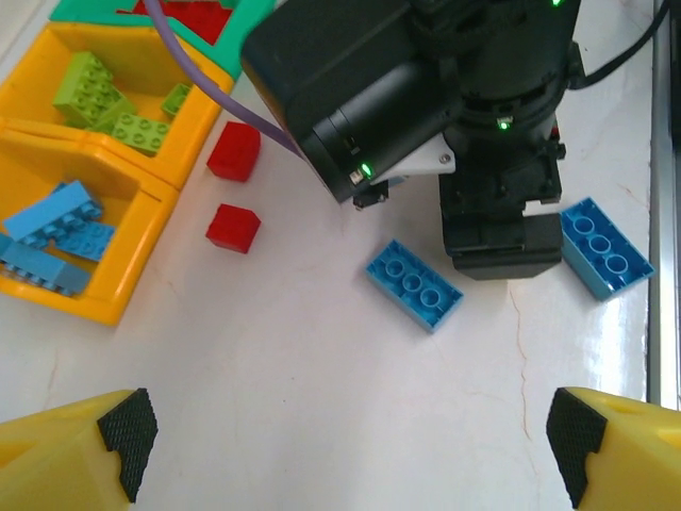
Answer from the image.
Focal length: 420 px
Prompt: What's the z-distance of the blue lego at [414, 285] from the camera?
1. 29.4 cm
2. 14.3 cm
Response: 1

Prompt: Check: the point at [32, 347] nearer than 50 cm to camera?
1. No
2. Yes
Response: 2

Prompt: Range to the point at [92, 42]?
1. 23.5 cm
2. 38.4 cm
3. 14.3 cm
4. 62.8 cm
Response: 2

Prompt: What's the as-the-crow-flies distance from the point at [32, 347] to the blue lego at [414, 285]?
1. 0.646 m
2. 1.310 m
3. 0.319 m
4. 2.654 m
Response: 3

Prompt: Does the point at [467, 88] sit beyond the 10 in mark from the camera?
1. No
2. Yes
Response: 1

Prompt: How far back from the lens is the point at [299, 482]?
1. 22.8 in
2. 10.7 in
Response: 2

